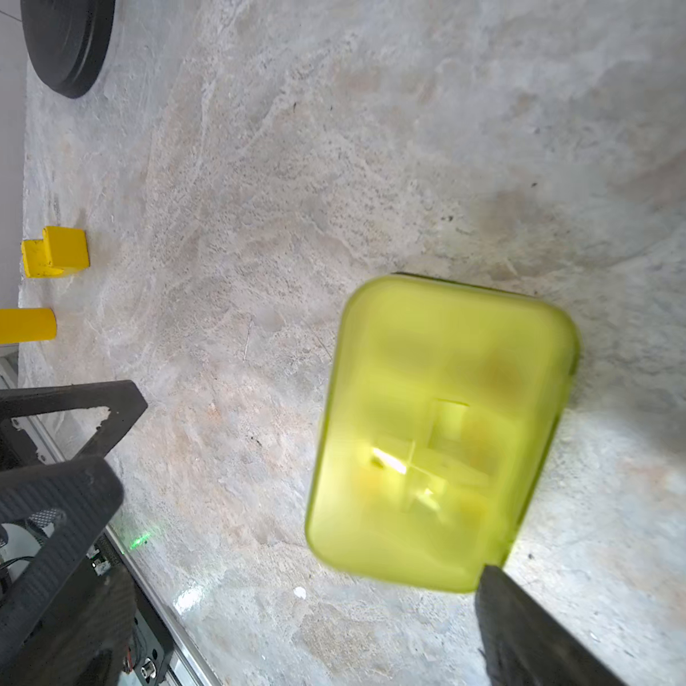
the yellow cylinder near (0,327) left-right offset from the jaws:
Left: 0.28 meters
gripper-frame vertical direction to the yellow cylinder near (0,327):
Down
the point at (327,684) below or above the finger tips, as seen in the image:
Below
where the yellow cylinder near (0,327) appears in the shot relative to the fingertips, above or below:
Above
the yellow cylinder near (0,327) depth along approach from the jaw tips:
0.27 meters
